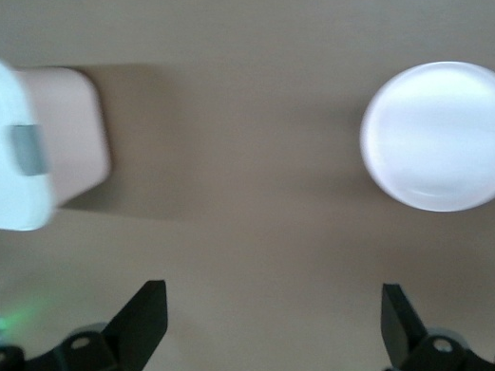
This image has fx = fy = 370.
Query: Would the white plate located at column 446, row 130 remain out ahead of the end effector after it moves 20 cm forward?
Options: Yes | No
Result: Yes
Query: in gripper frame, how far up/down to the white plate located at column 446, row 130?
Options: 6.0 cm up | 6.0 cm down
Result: 6.0 cm up
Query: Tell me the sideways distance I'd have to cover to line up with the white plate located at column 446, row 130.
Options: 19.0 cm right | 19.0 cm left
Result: 19.0 cm right
